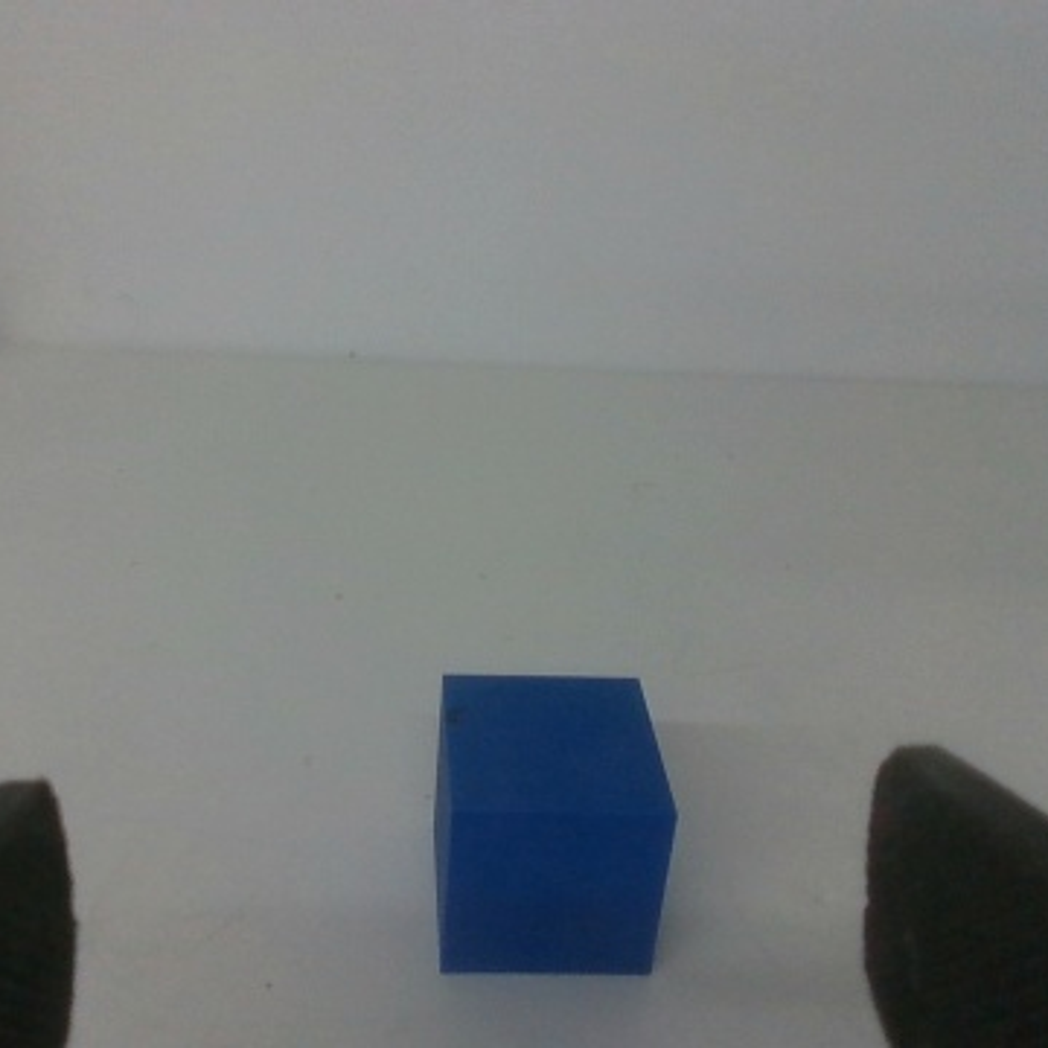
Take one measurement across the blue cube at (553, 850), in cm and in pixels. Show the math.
Actual size ≈ 6.8 cm
Endpoints: (552, 969), (556, 678)
Size in the image = √((556 - 552)² + (969 - 678)²) = 291 px
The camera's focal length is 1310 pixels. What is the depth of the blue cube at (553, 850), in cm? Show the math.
Depth = focal length × actual size / size in the image = 1310 × 6.8 / 291 = 30.6 cm
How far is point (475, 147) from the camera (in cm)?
59.1
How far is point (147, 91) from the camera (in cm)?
58.4
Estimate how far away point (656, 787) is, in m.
0.293
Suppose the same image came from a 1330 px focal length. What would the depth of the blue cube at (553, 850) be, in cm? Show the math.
Depth = focal length × actual size / size in the image = 1330 × 6.8 / 291 = 31.1 cm
